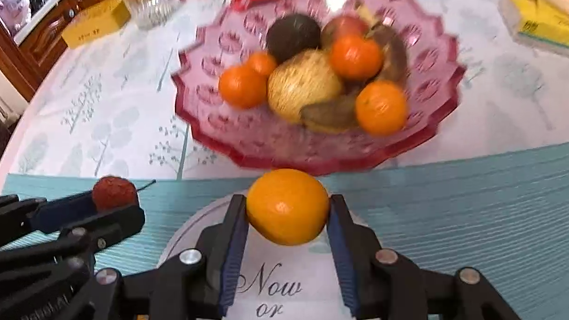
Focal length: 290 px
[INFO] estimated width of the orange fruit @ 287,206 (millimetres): 33
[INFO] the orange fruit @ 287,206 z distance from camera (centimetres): 10
